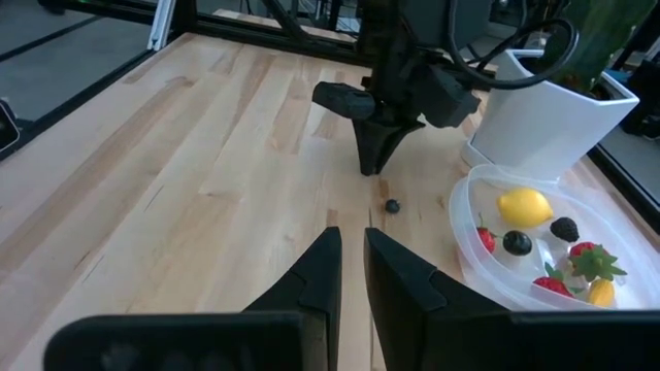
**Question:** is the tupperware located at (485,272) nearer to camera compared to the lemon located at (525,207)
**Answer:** Yes

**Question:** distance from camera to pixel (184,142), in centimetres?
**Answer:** 38.9

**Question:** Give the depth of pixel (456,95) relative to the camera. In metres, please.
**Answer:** 0.292

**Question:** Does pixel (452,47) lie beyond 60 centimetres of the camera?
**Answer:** No

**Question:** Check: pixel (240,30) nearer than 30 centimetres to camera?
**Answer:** No

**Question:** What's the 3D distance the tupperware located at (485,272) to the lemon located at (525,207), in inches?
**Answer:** 4.6

